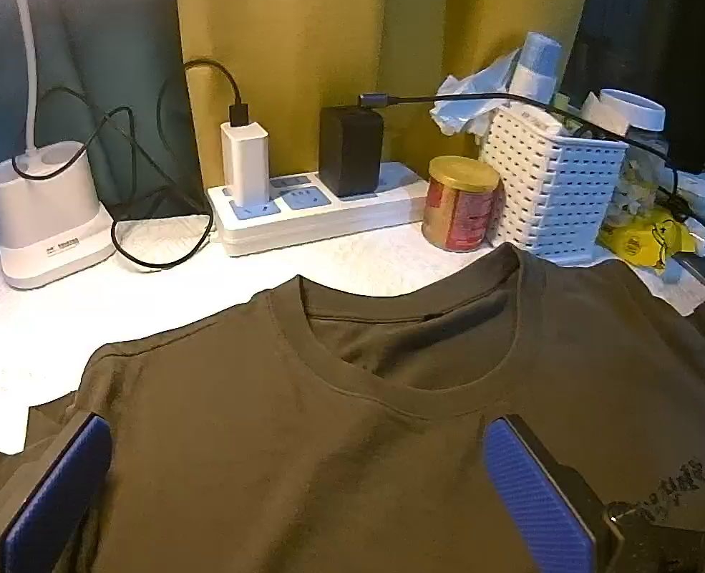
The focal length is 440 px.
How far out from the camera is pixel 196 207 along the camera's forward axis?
14.20 inches

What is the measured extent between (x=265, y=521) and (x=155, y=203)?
0.289 metres

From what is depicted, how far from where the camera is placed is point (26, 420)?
185 mm

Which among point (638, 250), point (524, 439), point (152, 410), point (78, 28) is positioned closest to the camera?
point (524, 439)

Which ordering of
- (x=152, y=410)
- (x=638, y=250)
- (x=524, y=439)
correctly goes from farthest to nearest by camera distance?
1. (x=638, y=250)
2. (x=152, y=410)
3. (x=524, y=439)

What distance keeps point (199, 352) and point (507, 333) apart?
195mm

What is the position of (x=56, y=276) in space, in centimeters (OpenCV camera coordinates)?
(-21.8, -0.8, 27.3)

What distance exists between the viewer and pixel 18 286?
0.260 meters

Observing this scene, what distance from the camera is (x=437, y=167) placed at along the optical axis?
332 millimetres

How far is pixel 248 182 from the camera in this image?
0.314 metres

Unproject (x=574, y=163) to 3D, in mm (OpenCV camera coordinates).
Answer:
(165, -89, 286)

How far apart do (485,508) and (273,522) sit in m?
0.100

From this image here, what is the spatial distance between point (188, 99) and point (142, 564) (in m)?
0.315

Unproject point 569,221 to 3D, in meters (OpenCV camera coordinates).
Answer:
(0.176, -0.052, 0.322)

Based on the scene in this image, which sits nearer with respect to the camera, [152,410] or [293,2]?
[152,410]

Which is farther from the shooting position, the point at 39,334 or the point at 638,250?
the point at 638,250

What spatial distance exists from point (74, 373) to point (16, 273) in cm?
11.4

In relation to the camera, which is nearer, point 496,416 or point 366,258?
point 496,416

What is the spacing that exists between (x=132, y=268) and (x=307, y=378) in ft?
0.543

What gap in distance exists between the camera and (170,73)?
28.9cm

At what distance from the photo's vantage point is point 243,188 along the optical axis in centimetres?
31.6

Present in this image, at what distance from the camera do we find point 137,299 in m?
0.274

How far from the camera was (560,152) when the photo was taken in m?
0.277
